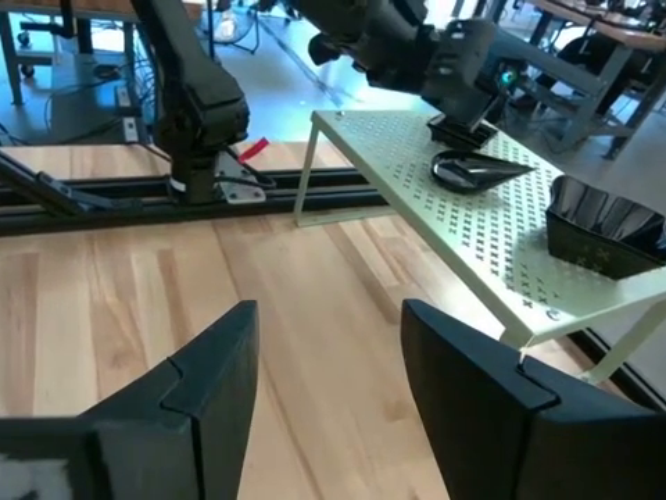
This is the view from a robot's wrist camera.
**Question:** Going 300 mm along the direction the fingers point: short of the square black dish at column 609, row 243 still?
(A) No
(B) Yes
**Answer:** A

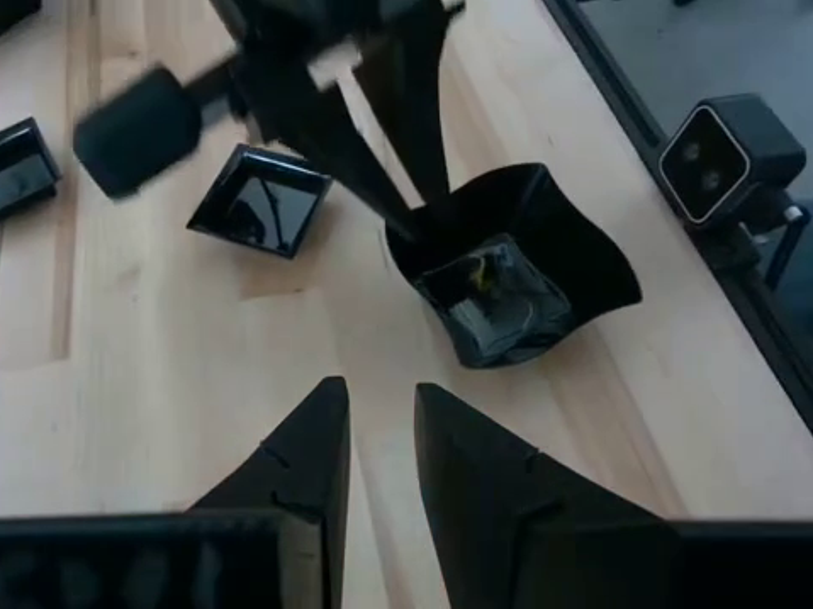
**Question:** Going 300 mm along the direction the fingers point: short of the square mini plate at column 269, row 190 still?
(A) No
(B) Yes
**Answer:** A

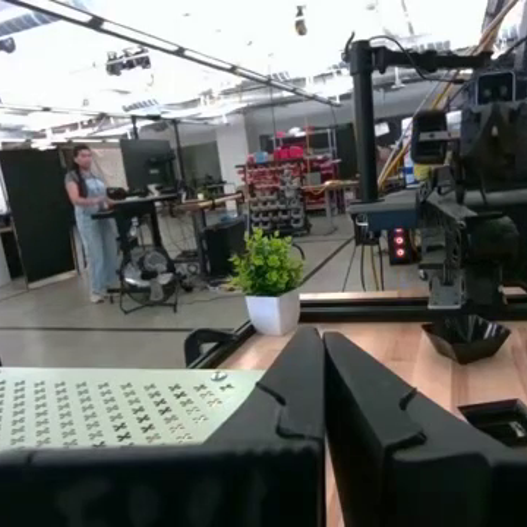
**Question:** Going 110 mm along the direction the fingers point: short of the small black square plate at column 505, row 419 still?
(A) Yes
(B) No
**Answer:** A

